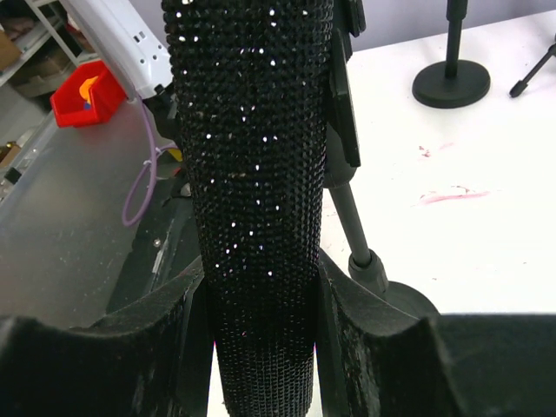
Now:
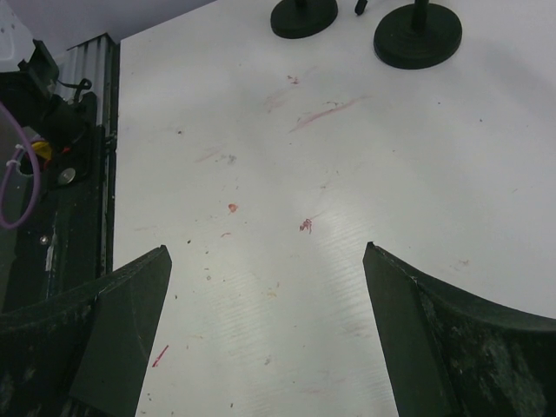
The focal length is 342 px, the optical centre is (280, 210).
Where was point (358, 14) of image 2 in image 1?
[512, 96]
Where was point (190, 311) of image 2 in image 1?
hidden
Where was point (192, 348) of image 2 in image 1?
hidden
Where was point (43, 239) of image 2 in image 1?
[157, 242]
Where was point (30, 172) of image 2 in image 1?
[160, 176]
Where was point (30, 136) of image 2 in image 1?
[164, 145]
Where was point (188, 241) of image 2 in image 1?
hidden
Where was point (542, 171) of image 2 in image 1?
out of view
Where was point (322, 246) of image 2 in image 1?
hidden
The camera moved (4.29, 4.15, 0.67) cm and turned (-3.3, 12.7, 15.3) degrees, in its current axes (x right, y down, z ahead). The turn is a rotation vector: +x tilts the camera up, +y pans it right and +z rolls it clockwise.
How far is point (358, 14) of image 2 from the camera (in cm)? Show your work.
Same point in image 1: (512, 96)
Lens distortion: small
Without the rotation = (512, 96) rotated by (3.3, -12.7, -15.3) degrees = (383, 43)
Parallax in y = 43 - 14 = 29 px
Pixels from centre = 43 - 210 = -167 px
Depth = (focal length × move down - pixels from centre × move ahead) / parallax = (342 × 4.15 - (-167) × 0.67) / 29 = (1419.3 - (-111.89)) / 29 = 1531.19 / 29 = 52.8 cm
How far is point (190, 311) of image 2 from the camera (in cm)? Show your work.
Same point in image 1: hidden, so can't triangulate
Estimated depth ≈ 34.8 cm
